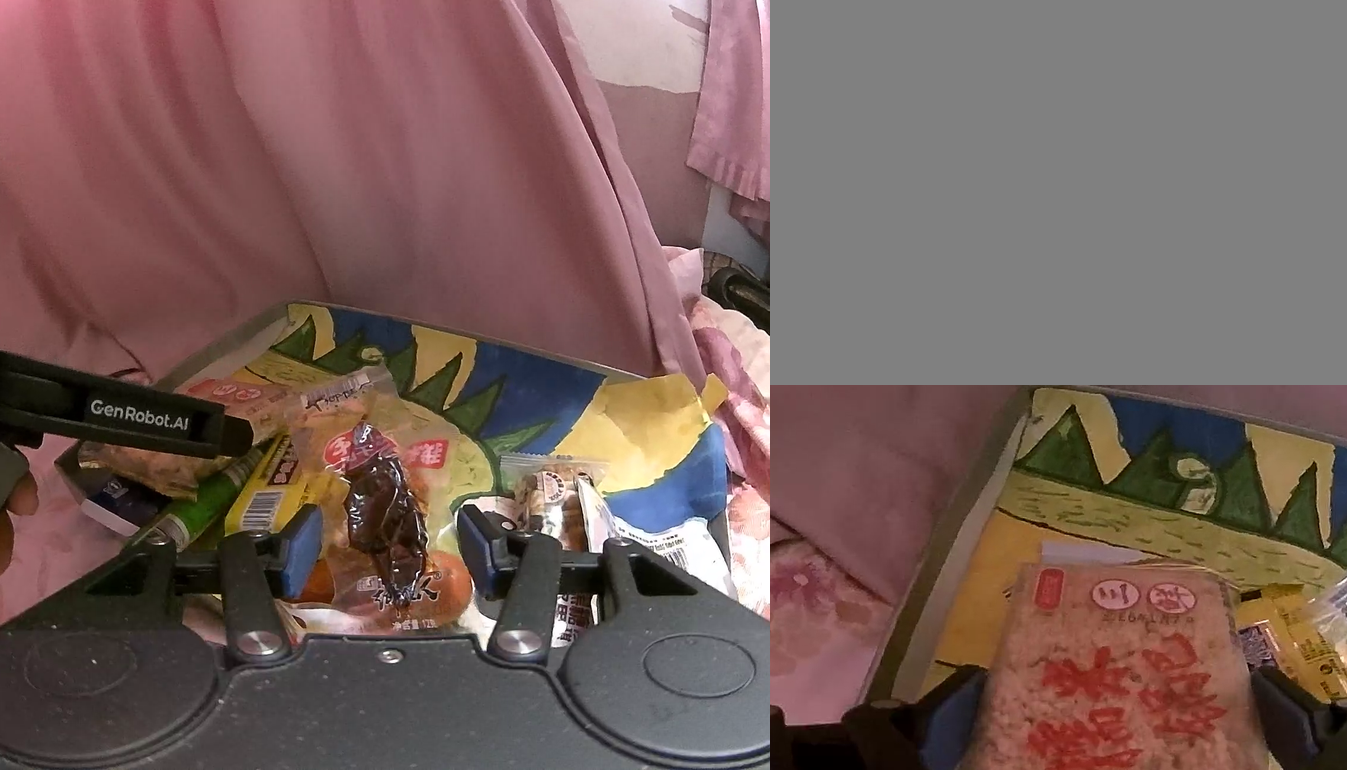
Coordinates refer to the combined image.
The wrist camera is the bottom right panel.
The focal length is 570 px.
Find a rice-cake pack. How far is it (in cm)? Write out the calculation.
Pixel: (1123, 674)
Endpoints: (983, 691), (1252, 698)
Size in the image = sqrt((1252 - 983)**2 + (698 - 691)**2) = 269 px
Physical size ~ 6.4 cm
Distance from the camera = focal length * physical size / size in the image = 570 * 6.4 / 269 = 13.6 cm
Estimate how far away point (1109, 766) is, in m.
0.117
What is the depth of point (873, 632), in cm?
20.1
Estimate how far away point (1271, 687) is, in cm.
12.2
